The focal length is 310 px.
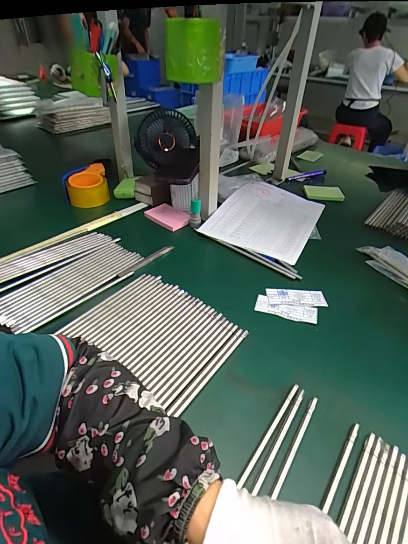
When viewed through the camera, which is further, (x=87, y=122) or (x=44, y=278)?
(x=87, y=122)

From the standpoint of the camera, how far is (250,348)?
44.1 centimetres

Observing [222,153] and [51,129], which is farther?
[51,129]

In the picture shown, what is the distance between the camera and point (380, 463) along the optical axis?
32.9cm

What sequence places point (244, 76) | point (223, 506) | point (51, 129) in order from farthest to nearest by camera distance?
1. point (244, 76)
2. point (51, 129)
3. point (223, 506)

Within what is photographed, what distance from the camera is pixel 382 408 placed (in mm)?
376

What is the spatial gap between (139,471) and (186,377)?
19.1 centimetres

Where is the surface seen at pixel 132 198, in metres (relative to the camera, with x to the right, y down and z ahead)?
(-0.176, -0.182, 0.776)

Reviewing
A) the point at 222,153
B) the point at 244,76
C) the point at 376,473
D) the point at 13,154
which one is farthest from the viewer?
the point at 244,76

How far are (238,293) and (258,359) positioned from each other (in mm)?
133

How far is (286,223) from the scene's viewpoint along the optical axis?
0.707m

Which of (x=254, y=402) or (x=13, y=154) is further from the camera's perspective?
(x=13, y=154)

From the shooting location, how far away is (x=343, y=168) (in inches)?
39.67

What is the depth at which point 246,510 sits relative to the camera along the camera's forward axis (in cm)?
19.3

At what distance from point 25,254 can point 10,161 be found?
35.2 cm

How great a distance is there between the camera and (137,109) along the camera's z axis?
5.119 ft

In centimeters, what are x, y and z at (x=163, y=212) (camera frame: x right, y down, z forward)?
(-9.5, -13.8, 72.8)

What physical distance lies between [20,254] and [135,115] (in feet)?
4.056

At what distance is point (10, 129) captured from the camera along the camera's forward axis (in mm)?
1431

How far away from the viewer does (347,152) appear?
108.6cm

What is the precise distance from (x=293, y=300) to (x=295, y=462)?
0.253m

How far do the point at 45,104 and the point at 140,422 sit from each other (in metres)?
1.307

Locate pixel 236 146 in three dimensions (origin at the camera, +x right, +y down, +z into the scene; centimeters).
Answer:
(10.8, -41.0, 102.8)
